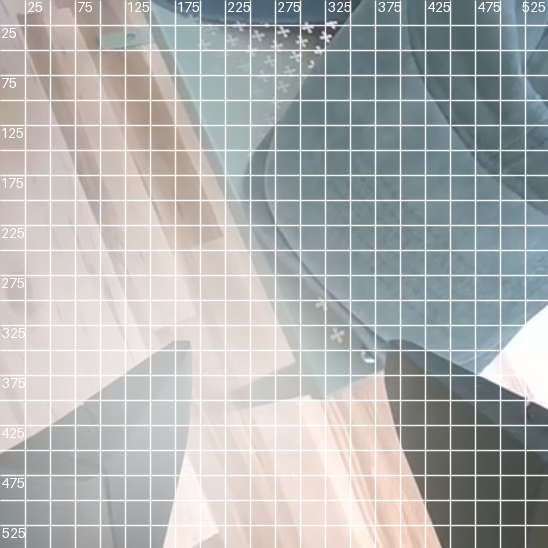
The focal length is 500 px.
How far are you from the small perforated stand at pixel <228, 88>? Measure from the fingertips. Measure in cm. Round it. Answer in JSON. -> {"estimate_cm": 18}
